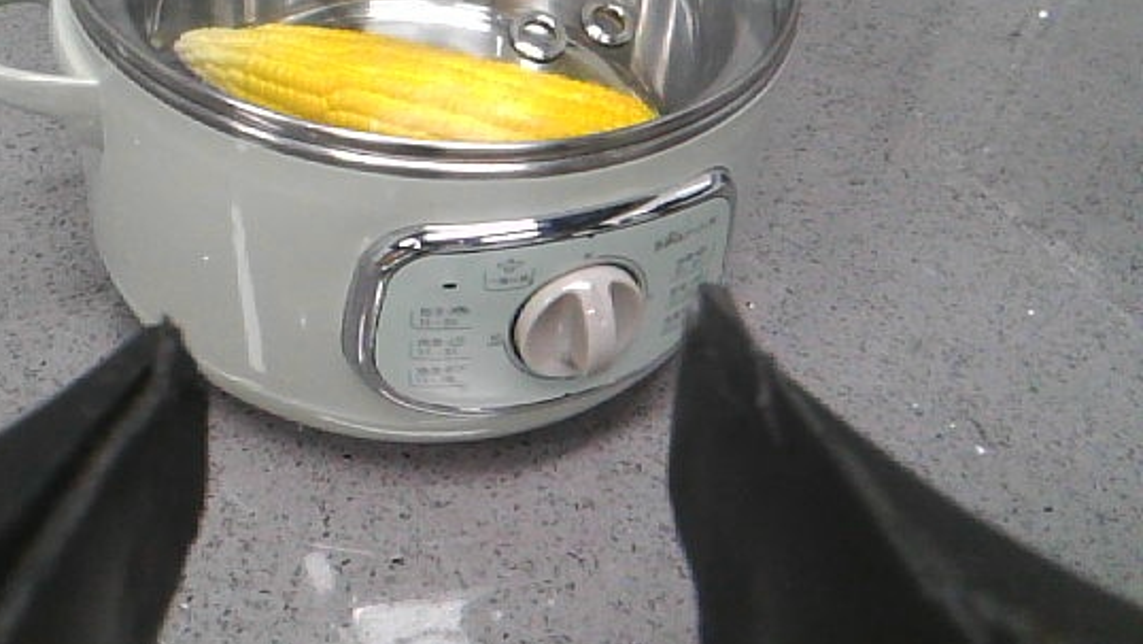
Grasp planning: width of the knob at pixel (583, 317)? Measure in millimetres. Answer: about 40 mm
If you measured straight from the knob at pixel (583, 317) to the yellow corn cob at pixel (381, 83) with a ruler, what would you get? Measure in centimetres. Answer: about 9 cm
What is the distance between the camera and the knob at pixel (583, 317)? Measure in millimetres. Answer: about 290 mm
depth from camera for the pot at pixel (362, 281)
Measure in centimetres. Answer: about 28 cm
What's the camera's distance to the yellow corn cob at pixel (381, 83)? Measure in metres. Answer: about 0.32 m
